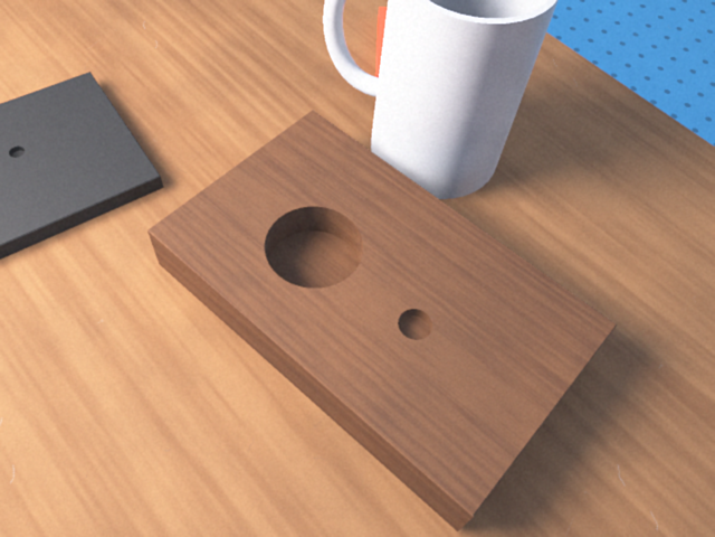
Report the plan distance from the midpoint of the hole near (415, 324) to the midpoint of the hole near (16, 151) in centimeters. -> 22.3 centimetres
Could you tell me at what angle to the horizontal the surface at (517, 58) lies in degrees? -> 90°
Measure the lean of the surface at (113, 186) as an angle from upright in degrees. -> 90°
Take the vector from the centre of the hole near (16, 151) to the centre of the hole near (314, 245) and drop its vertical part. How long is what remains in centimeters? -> 16.7 centimetres
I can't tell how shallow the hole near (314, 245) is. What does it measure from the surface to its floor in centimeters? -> 2.0 centimetres
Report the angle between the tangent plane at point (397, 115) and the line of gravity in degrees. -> 0°
